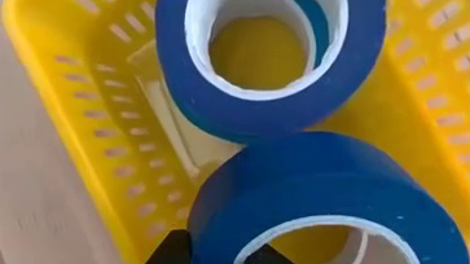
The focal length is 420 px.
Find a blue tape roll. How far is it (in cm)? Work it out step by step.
Pixel: (273, 114)
Endpoints: (157, 42), (382, 42)
Size in pixels = 382 − 157 = 225 px
Actual size ≈ 5.9 cm
Depth = focal length × actual size / size in pixels = 420 × 5.9 / 225 = 11.0 cm
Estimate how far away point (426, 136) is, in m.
0.15
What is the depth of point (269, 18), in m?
0.16
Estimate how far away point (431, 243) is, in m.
0.09
